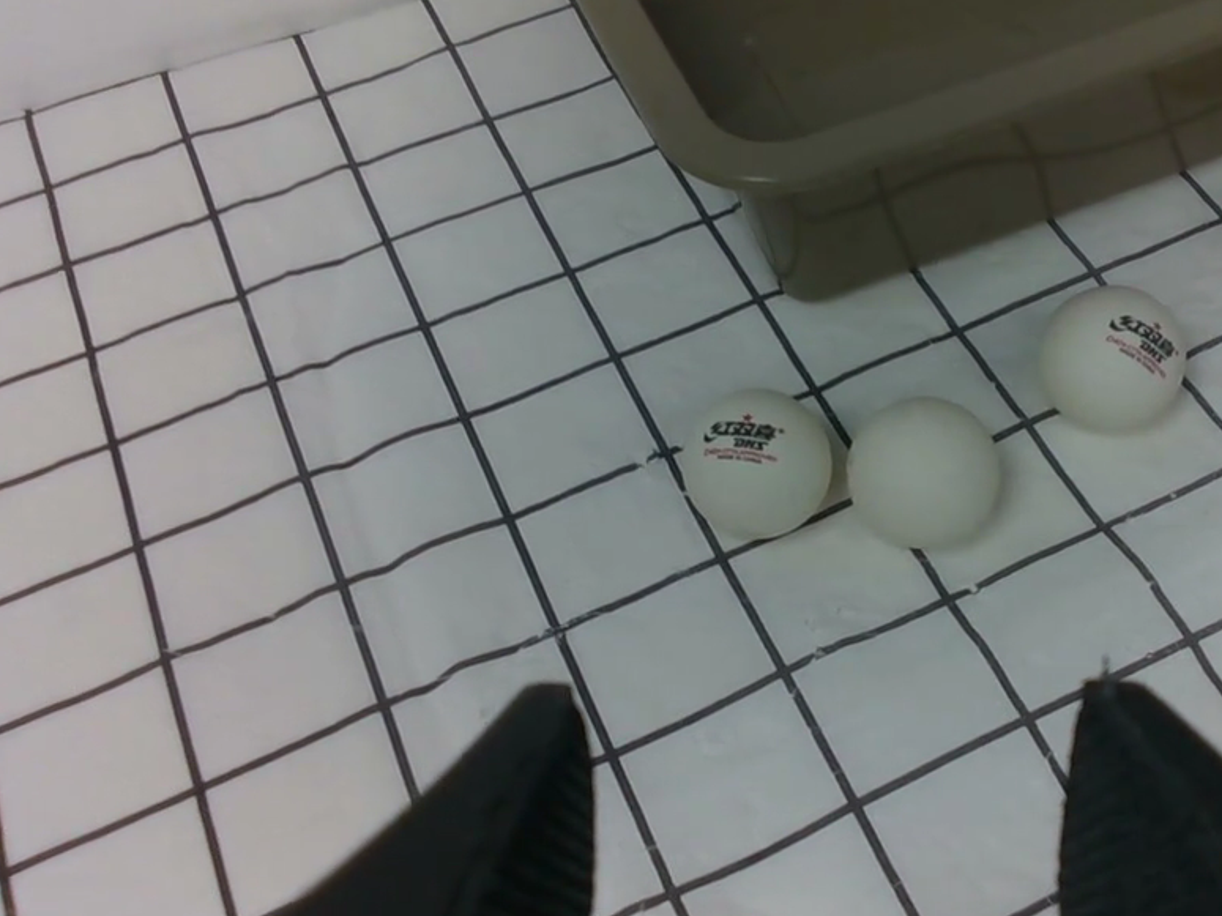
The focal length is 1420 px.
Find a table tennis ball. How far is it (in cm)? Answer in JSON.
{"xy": [920, 459], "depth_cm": 35.6}
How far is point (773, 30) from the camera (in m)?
0.51
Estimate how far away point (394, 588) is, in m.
0.38
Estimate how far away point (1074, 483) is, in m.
0.39
